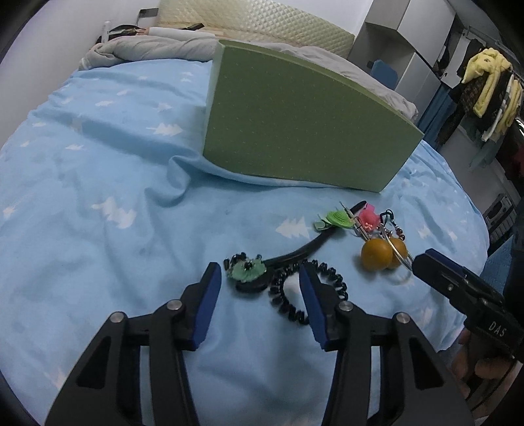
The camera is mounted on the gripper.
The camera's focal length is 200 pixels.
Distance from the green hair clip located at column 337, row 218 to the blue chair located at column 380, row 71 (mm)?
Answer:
That's roughly 1896 millimetres.
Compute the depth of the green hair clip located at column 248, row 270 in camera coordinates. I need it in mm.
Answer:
Roughly 123 millimetres from the viewpoint.
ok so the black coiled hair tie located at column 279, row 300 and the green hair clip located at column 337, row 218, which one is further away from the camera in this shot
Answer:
It's the green hair clip.
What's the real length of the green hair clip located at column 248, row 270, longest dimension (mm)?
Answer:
Best guess, 23 millimetres.
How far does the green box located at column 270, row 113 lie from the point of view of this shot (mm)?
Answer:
138 millimetres.
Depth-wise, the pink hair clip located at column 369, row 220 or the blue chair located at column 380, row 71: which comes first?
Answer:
Should be the pink hair clip.
